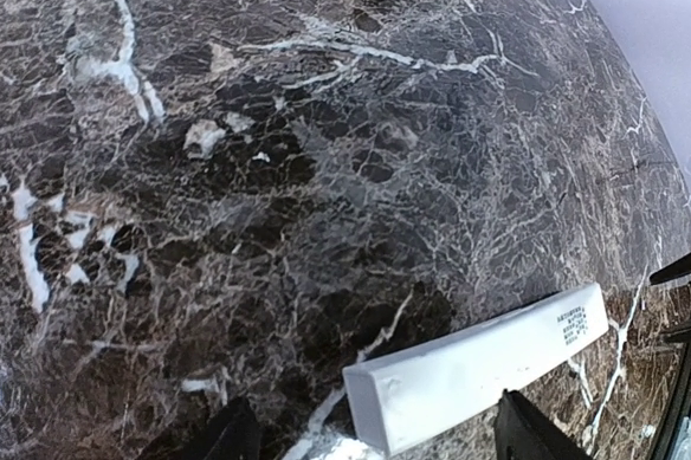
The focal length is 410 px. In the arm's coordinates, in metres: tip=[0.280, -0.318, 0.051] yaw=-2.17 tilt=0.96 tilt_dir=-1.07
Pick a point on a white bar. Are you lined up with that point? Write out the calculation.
White bar: at (408, 395)
Where the gripper would land if lowered straight down: (313, 403)
Gap right in the picture ≈ 0.021 m
Gap up in the picture ≈ 0.003 m
Picture right, in the arm's axes = (cos(yaw), sin(yaw)) = (cos(-2.17), sin(-2.17)) = (-0.564, -0.826)
Picture up, in the arm's axes = (-sin(yaw), cos(yaw)) = (0.826, -0.564)
Move = gap right * picture right + gap up * picture up = 0.021 * (-0.564, -0.826) + 0.003 * (0.826, -0.564) = (-0.009, -0.019) m
Target = tip + move = (0.280, -0.318) + (-0.009, -0.019) = (0.271, -0.337) m
Distance to move = sqrt((-0.009)^2 + (-0.019)^2) = 0.021 m
Lined up (within 0.02 m)? 0.021 >= 0.02, so no
